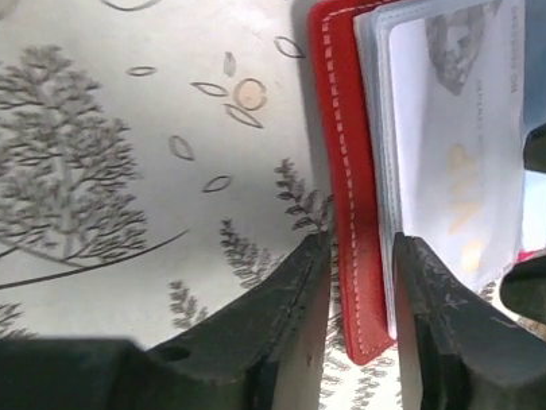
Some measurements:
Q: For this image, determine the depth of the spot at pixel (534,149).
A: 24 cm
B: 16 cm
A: B: 16 cm
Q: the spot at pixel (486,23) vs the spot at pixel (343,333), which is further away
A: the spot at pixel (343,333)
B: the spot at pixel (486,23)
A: A: the spot at pixel (343,333)
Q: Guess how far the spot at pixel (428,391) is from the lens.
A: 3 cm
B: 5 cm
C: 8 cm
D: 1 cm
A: C: 8 cm
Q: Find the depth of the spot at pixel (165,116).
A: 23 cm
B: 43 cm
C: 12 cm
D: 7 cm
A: C: 12 cm
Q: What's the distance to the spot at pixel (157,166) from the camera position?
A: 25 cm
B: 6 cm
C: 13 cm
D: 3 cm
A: C: 13 cm
